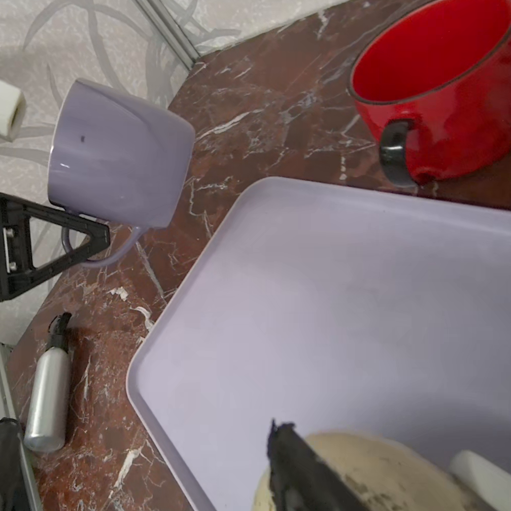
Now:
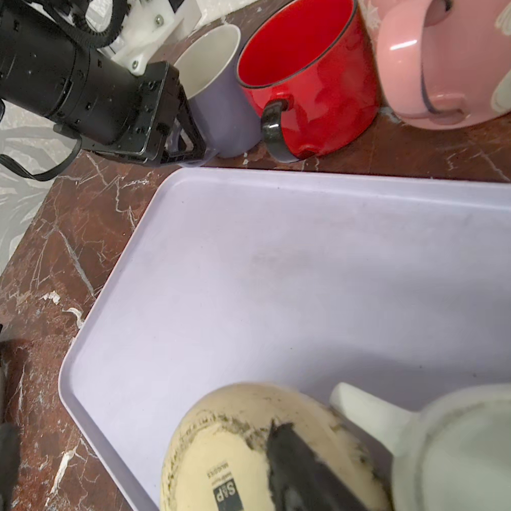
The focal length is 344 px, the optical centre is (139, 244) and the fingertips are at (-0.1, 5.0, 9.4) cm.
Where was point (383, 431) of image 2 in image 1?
out of view
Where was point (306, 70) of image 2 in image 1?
[443, 88]
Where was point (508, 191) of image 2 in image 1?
out of view
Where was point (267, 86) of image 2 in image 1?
[389, 103]
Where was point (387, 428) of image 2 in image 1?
out of view
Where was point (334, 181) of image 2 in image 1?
[459, 213]
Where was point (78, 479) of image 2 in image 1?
[143, 480]
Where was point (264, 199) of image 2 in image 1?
[367, 222]
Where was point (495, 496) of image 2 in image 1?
out of view
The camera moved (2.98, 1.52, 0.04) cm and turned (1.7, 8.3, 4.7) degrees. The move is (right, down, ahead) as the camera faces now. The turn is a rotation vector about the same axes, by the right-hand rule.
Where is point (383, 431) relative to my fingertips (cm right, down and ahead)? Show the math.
Same point in image 1: out of view, so can't triangulate
Estimated depth ≈ 12.0 cm
Right of the camera ≈ 8.6 cm
Down from the camera ≈ 6.1 cm
Offset = (right, down, depth) - fingertips = (8.6, 6.1, 12.0) - (-0.1, 5.0, 9.4) = (8.7, 1.1, 2.6) cm
Would closing now pinch that exact spot? no
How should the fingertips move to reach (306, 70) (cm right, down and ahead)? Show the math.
Same point in image 1: (443, 88)
Lens distortion: small
Corrected for the turn = (443, 88) rotated by (-1.7, -8.3, -4.7) degrees = (350, 96)
Shift in x = 350 - 306 = 44 px
Pixels from centre = 350 - 139 = 211 px
Depth = (focal length × move right - pixels from centre × move ahead) / shift = (344 × 2.98 - 211 × 0.04) / 44 = (1025.12 - 8.44) / 44 = 1016.68 / 44 = 23.1 cm
Right of the camera ≈ 11.3 cm
Down from the camera ≈ -11.1 cm
Offset = (right, down, depth) - fingertips = (11.3, -11.1, 23.1) - (-0.1, 5.0, 9.4) = (11.4, -16.1, 13.7) cm
Would closing now pinch that exact spot? no
